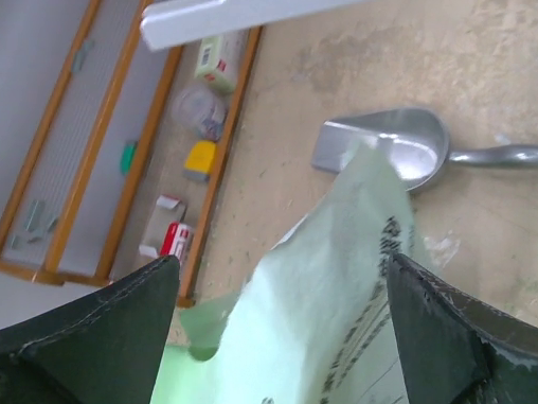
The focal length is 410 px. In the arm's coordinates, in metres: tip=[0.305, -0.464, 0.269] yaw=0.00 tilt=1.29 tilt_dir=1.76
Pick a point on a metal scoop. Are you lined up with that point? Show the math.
Metal scoop: pixel (411, 135)
Spot straight below the gripper: (364, 292)
Gap right in the image: about -0.012 m (measured parallel to the ground, though from here the point appears right of the landing spot)
Gap up in the image: about 0.174 m
Image right, in the arm's axes = (cos(yaw), sin(yaw)) = (cos(0.00), sin(0.00)) = (1.000, 0.000)
Image up, in the arm's axes = (-sin(yaw), cos(yaw)) = (0.000, 1.000)
Move = gap right * image right + gap up * image up = -0.012 * (1.000, 0.000) + 0.174 * (0.000, 1.000) = (-0.012, 0.174) m
New position = tip + move = (0.305, -0.464) + (-0.012, 0.174) = (0.293, -0.290) m
Distance to move = sqrt((-0.012)^2 + 0.174^2) = 0.174 m
Lined up (within 0.02 m)? 0.174 >= 0.02, so no
